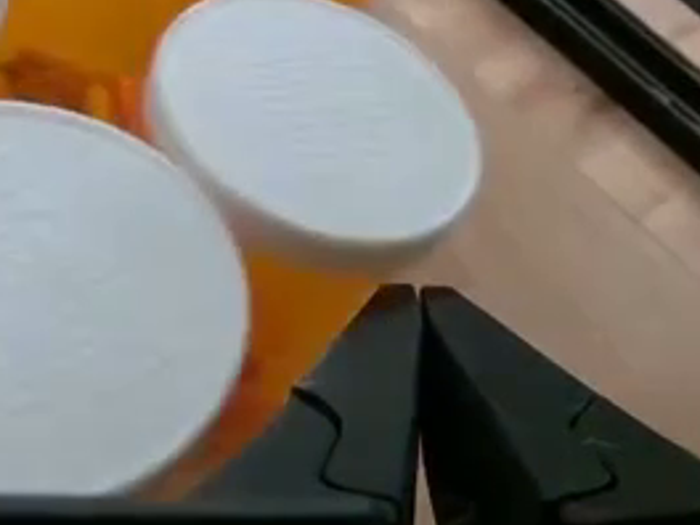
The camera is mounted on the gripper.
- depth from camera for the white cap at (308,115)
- Around 10.5 centimeters.
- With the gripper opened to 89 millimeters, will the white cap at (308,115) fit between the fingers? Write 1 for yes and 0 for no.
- 1
